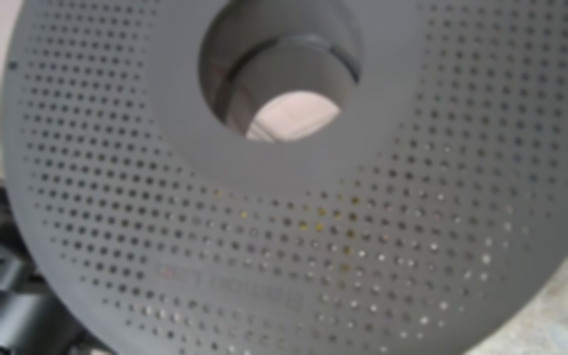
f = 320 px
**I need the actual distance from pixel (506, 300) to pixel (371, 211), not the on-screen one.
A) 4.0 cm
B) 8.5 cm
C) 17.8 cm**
A) 4.0 cm

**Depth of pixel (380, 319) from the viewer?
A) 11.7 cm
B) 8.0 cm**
B) 8.0 cm

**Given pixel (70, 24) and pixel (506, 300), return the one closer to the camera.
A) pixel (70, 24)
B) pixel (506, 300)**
B) pixel (506, 300)

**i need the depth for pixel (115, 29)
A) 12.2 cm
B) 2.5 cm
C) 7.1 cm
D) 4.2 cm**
A) 12.2 cm

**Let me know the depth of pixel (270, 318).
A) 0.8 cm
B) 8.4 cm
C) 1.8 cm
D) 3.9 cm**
B) 8.4 cm

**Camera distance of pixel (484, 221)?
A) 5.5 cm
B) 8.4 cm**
B) 8.4 cm

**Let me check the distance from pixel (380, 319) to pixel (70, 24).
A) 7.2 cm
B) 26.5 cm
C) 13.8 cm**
C) 13.8 cm

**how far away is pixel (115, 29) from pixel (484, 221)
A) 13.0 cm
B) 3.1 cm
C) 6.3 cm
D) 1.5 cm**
A) 13.0 cm

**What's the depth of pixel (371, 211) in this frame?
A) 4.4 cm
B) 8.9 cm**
B) 8.9 cm

